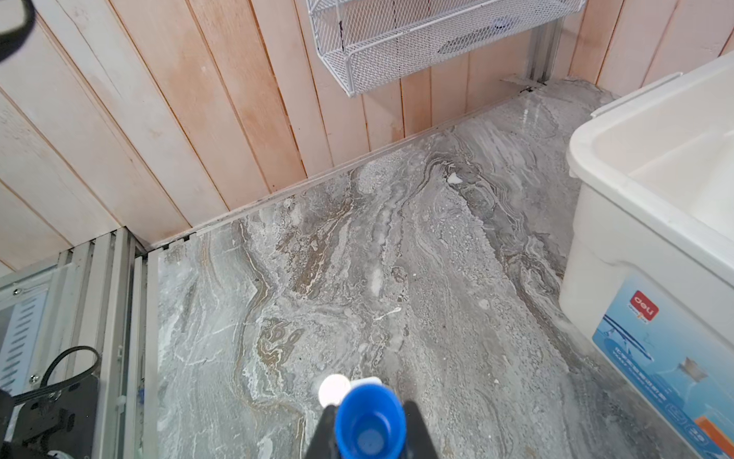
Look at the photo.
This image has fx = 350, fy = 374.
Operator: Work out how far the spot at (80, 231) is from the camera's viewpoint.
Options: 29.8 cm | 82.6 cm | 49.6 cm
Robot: 49.6 cm
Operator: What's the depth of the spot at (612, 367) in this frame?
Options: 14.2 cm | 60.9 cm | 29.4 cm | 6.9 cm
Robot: 29.4 cm
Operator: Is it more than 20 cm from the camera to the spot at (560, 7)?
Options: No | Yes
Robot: Yes
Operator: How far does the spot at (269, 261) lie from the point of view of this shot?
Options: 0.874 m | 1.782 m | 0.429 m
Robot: 0.429 m
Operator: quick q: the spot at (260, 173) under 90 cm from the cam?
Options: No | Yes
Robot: Yes
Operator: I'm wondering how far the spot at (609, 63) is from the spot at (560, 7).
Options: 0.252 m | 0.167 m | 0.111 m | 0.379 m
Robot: 0.167 m
